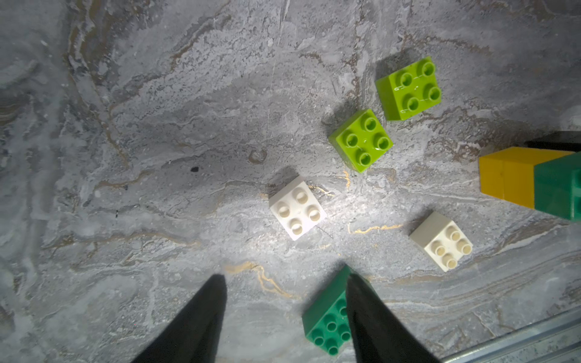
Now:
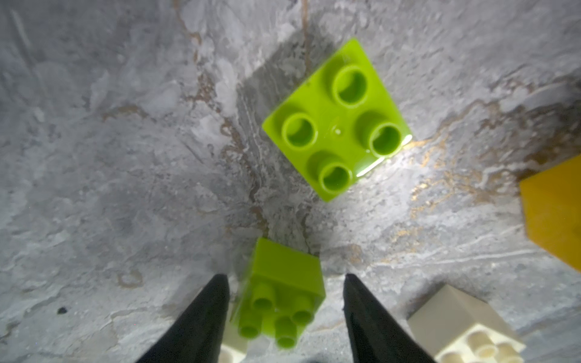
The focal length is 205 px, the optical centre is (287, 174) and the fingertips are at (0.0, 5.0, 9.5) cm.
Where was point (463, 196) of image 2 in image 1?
[448, 154]
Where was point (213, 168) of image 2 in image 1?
[339, 99]
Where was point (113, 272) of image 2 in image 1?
[250, 147]
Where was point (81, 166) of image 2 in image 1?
[274, 74]
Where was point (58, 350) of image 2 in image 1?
[164, 206]
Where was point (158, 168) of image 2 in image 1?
[313, 90]
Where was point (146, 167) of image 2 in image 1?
[307, 87]
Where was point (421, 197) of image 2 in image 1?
[430, 148]
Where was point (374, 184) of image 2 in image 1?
[411, 134]
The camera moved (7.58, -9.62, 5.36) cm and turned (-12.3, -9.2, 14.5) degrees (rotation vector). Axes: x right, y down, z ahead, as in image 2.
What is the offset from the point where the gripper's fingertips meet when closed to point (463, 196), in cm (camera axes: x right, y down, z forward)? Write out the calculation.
In image 1: (448, 154)
Lens distortion: small
Corrected for the turn = (448, 154) rotated by (12.3, 9.2, -14.5) degrees = (506, 45)
Shift in y = 45 - 196 = -151 px
Pixels from centre = 45 - 174 = -129 px
Depth = (focal length * move down - pixels from centre * move ahead) / shift = (205 * (-9.62) - (-129) * 5.36) / (-151) = (-1972.1 - (-691.44)) / (-151) = -1280.66 / (-151) = 8.5 cm
Right of the camera = (x - centre x) * depth / focal length = (463 - 287) * 8.5 / 205 = 7.3 cm
Down from the camera = (y - centre y) * depth / focal length = (196 - 174) * 8.5 / 205 = 0.9 cm
Offset = (right, down, depth) - fingertips = (7.3, 0.9, 8.5) - (0.0, 5.0, 9.5) = (7.3, -4.1, -1.0) cm
Between the fingers? no
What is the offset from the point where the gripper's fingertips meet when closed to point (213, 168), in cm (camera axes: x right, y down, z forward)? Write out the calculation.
In image 1: (339, 99)
Lens distortion: small
Corrected for the turn = (339, 99) rotated by (12.3, 9.2, -14.5) degrees = (354, 21)
Shift in y = 21 - 168 = -147 px
Pixels from centre = 21 - 174 = -153 px
Depth = (focal length * move down - pixels from centre * move ahead) / shift = (205 * (-9.62) - (-153) * 5.36) / (-147) = (-1972.1 - (-820.08)) / (-147) = -1152.02 / (-147) = 7.8 cm
Right of the camera = (x - centre x) * depth / focal length = (213 - 287) * 7.8 / 205 = -2.8 cm
Down from the camera = (y - centre y) * depth / focal length = (168 - 174) * 7.8 / 205 = -0.2 cm
Offset = (right, down, depth) - fingertips = (-2.8, -0.2, 7.8) - (0.0, 5.0, 9.5) = (-2.8, -5.2, -1.7) cm
Between the fingers? no
